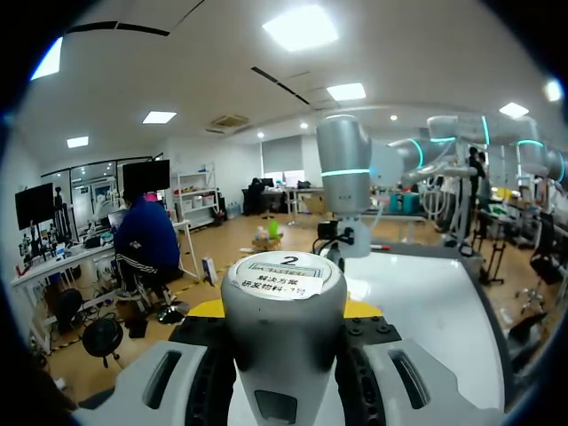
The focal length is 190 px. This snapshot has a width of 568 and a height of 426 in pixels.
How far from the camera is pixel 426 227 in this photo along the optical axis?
3.21 metres

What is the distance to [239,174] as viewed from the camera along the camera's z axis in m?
5.54

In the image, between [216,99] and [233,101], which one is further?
[233,101]

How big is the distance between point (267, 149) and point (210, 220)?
2.85 m

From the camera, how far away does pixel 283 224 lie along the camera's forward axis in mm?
4530

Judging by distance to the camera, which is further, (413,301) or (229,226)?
(229,226)

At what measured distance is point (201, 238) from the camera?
145.33 inches

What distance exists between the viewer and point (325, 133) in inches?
12.56

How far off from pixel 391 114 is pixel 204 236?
5039 mm

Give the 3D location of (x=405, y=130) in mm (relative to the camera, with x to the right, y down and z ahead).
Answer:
(3187, -2438, 4004)

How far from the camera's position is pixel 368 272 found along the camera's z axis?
0.56m

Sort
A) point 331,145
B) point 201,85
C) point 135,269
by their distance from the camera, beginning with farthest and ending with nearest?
point 201,85 → point 135,269 → point 331,145

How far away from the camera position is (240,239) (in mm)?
3580

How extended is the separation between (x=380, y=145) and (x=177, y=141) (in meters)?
5.08

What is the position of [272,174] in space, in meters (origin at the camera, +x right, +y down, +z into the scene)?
(-0.501, -1.445, 5.846)

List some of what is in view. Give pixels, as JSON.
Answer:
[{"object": "inspection probe", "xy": [284, 338]}, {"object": "round white label", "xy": [282, 275]}]

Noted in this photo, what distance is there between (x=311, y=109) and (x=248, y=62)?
7.139ft

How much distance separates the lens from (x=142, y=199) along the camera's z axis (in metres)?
1.17
